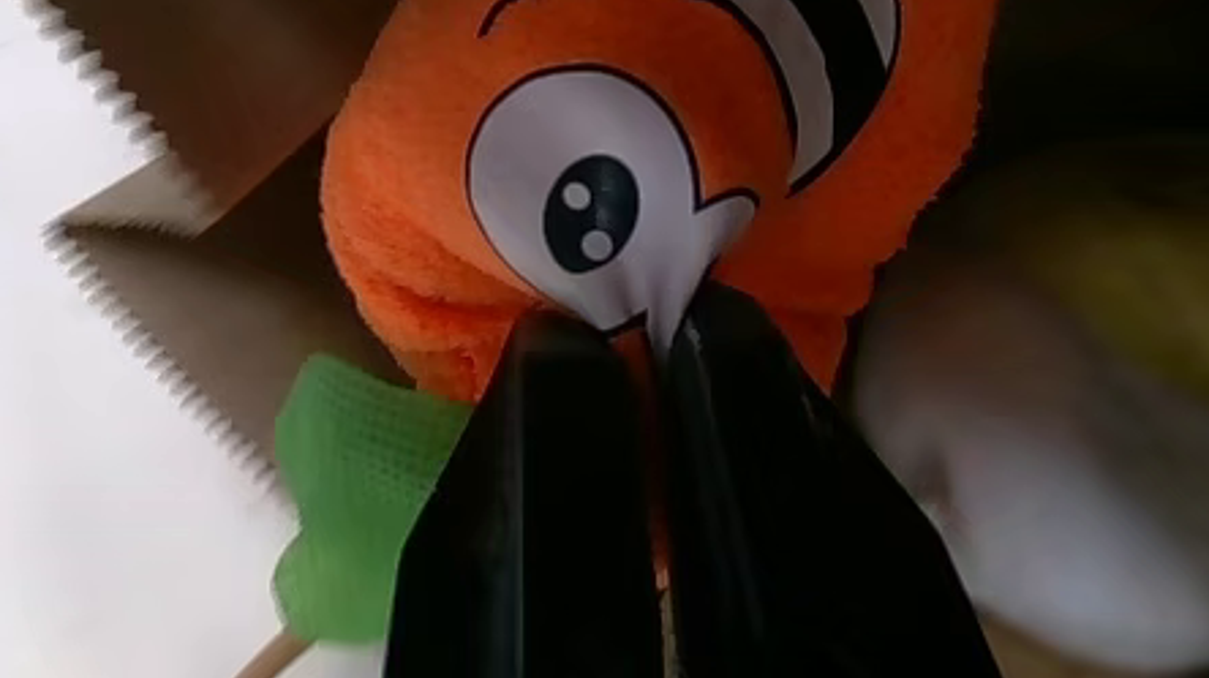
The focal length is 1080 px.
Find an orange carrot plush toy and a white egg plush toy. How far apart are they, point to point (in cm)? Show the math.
Orange carrot plush toy: at (695, 63), depth ≈ 8.7 cm
White egg plush toy: at (1131, 374), depth ≈ 12.6 cm
Gap across the image ≈ 6.6 cm
Depth gap = 12.6 - 8.7 = 3.9 cm
Distance = √(gap across the image² + depth gap²) = √(6.6² + 3.9²) = 7.7 cm
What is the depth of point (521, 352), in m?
0.079
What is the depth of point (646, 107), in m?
0.084
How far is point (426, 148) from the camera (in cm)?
8.9
